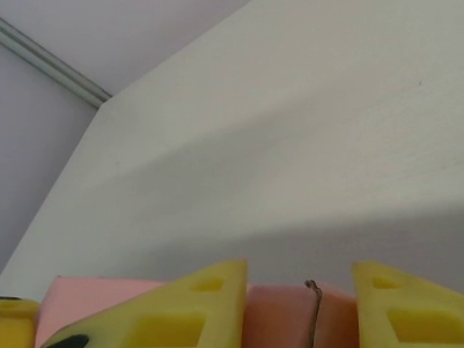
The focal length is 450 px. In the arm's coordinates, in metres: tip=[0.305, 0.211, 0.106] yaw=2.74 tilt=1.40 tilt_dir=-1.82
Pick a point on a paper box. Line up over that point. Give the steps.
Paper box: pixel (299, 333)
Where the gripper would land: (292, 279)
Error right in the image ≈ 0.003 m
Error up in the image ≈ -0.013 m
Image right, in the arm's axes = (cos(yaw), sin(yaw)) = (cos(2.74), sin(2.74)) = (-0.920, 0.391)
Image up, in the arm's axes = (-sin(yaw), cos(yaw)) = (-0.391, -0.920)
Move = error right × image right + error up × image up = 0.003 × (-0.920, 0.391) + (-0.013) × (-0.391, -0.920) = (0.002, 0.013) m
New position = tip + move = (0.305, 0.211) + (0.002, 0.013) = (0.307, 0.224) m
Length of the move = √(0.002² + 0.013²) = 0.013 m
Lined up before moving (within 0.02 m)? 0.013 < 0.02, so yes
